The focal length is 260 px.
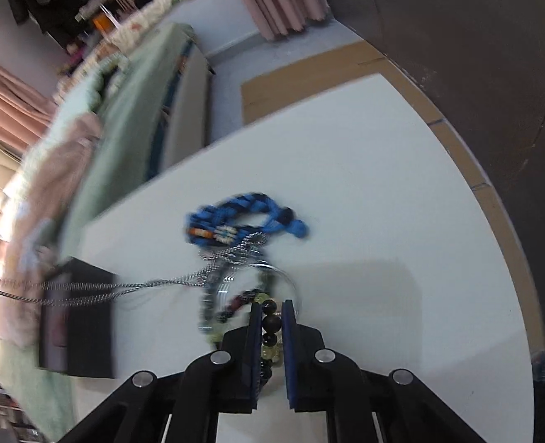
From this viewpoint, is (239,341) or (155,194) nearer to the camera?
(239,341)

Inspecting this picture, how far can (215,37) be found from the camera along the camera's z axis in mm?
1295

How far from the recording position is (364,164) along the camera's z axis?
170mm

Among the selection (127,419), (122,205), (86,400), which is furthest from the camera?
(122,205)

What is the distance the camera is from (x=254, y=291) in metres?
0.162

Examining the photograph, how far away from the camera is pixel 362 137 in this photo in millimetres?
180

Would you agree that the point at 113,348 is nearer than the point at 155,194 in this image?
Yes

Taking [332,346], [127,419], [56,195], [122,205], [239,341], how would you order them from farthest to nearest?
[56,195] > [122,205] > [332,346] > [239,341] > [127,419]

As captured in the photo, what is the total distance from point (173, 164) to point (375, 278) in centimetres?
64.6

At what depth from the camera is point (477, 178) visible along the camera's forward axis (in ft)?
1.718

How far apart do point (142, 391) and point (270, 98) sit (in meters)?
1.137

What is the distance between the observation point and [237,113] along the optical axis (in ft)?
3.533

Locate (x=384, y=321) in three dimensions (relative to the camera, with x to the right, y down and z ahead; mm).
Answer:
(62, 53, 122)

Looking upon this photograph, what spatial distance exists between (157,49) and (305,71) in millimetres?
653

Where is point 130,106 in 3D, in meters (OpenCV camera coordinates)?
(-0.376, -0.316, 0.557)

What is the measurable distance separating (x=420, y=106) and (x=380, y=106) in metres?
0.718

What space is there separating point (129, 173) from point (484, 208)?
852 millimetres

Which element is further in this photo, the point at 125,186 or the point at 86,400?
the point at 125,186

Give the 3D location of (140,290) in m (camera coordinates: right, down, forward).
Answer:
(-0.126, 0.064, 0.214)

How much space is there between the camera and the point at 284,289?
0.515 feet

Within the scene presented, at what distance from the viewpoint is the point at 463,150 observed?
57.1 cm

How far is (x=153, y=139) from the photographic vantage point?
0.617m

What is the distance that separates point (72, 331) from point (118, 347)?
2.05 inches
